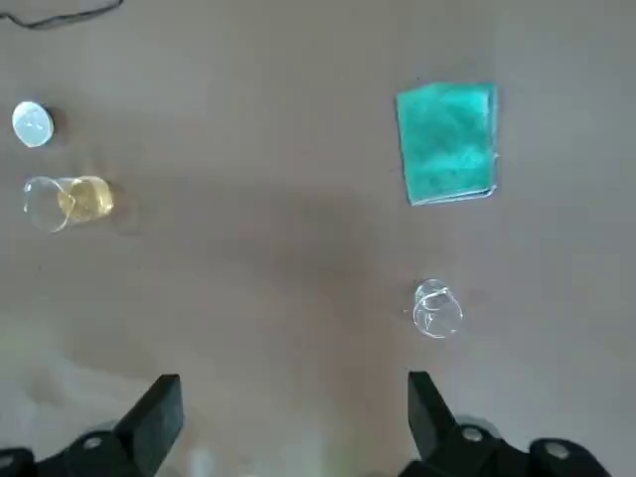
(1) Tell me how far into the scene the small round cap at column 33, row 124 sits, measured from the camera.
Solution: About 23.8 in from the camera.
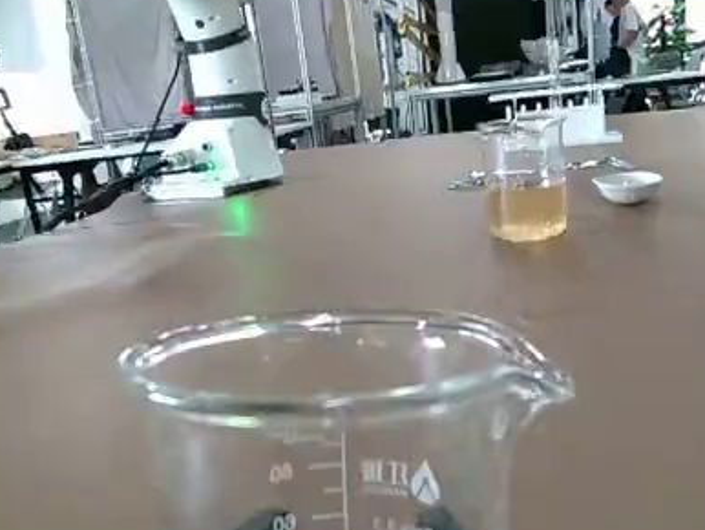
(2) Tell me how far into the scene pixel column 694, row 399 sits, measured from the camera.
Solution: About 11.7 in from the camera.
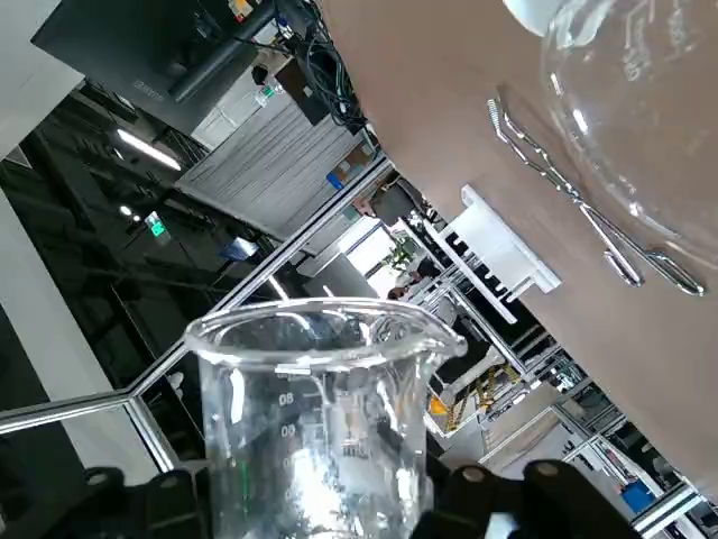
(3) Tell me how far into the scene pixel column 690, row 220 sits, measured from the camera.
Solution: About 9.2 in from the camera.
